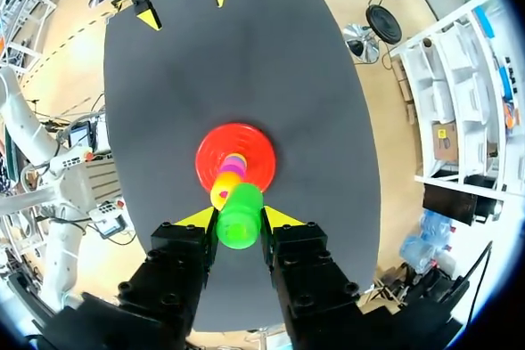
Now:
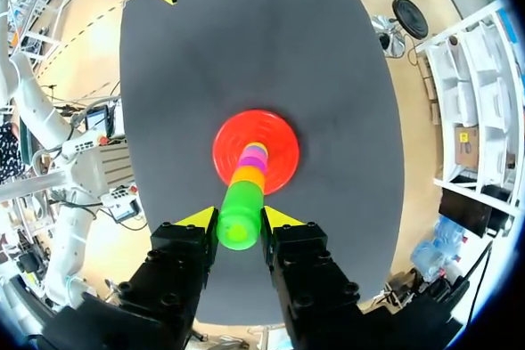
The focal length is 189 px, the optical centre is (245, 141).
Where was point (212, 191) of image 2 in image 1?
[196, 200]
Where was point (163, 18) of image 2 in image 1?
[145, 36]
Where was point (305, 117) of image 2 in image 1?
[280, 128]
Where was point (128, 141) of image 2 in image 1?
[114, 156]
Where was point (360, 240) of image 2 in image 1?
[342, 240]
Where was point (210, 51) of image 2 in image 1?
[190, 69]
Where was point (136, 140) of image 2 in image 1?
[122, 155]
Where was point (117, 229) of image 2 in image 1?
[105, 244]
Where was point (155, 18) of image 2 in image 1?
[137, 36]
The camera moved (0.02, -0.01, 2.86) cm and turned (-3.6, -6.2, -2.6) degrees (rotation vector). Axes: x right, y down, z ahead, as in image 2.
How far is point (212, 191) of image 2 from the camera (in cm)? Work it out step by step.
In image 1: (196, 200)
Lens distortion: small
With the camera's turn undone = (196, 200) rotated by (3.6, 6.2, 2.6) degrees = (216, 184)
Parallax in y = 184 - 191 = -7 px, too small to triangulate
Depth by eye: about 39.5 cm
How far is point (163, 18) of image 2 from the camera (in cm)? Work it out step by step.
In image 1: (145, 36)
Lens distortion: too large to triangulate
Depth by eye: about 38.5 cm
